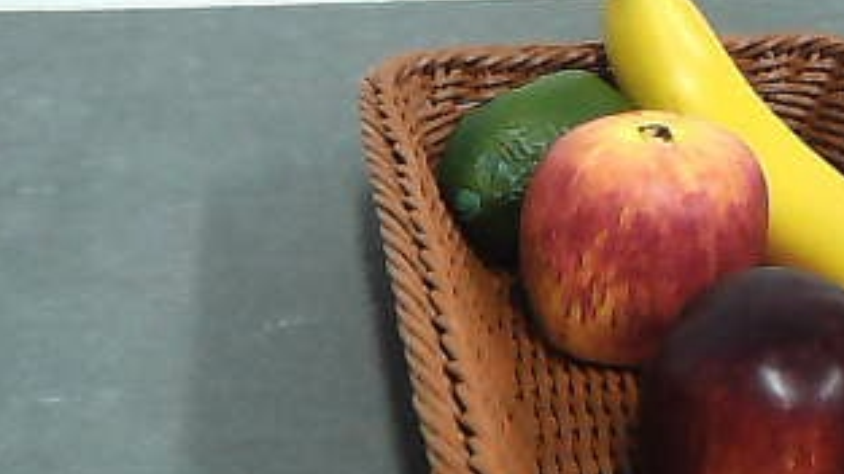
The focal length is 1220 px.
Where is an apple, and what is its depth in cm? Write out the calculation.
Location: (643, 211)
Edges: (530, 312), (733, 134)
Apparent size = √((733 − 530)² + (312 − 134)²) = 270 px
Actual size ≈ 7.5 cm
Distance from the camera = focal length × actual size / apparent size = 1220 × 7.5 / 270 = 33.9 cm
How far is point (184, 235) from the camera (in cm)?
45.6
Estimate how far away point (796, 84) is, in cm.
45.4
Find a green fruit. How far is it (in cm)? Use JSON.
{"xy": [505, 136], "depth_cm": 39.4}
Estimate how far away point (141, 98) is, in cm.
58.0
